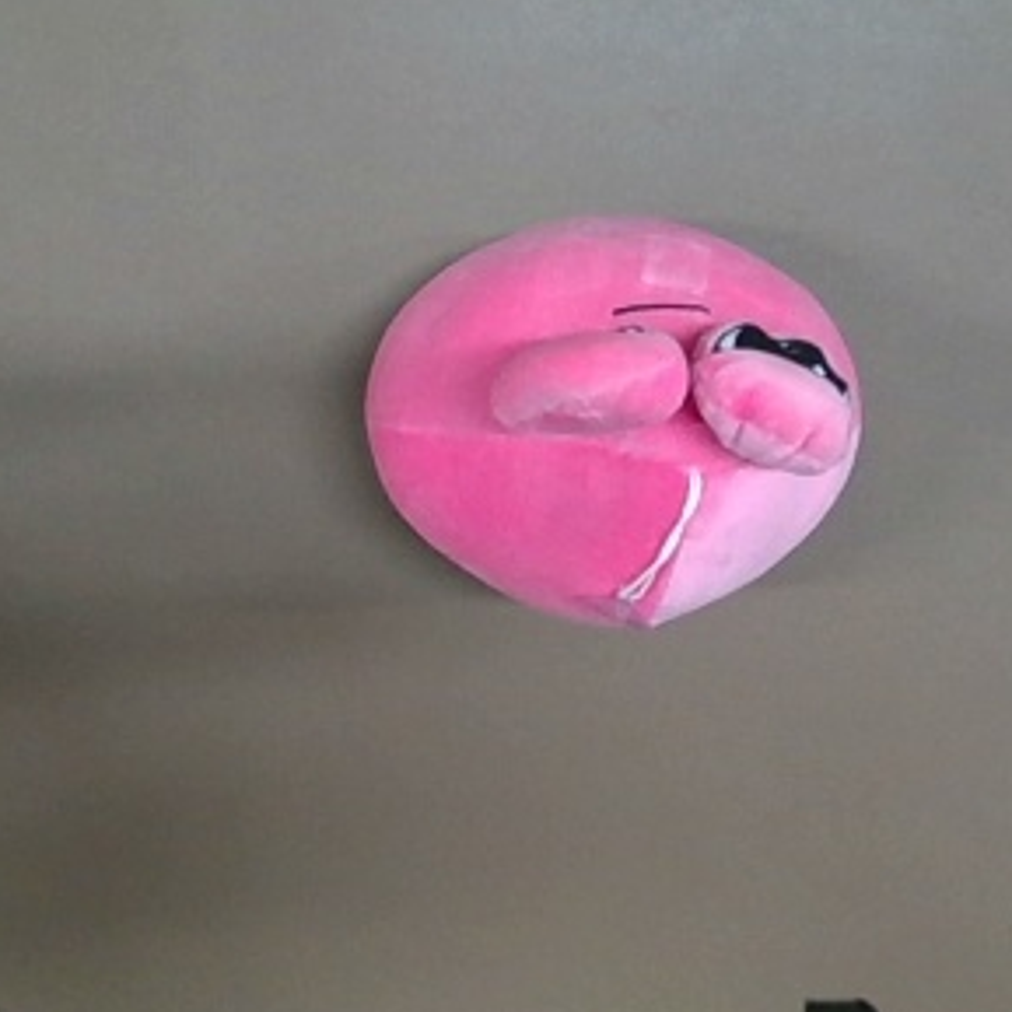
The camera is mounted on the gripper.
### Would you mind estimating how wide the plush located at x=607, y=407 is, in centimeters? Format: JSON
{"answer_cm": 17.5}

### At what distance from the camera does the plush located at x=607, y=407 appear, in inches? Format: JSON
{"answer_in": 15.9}

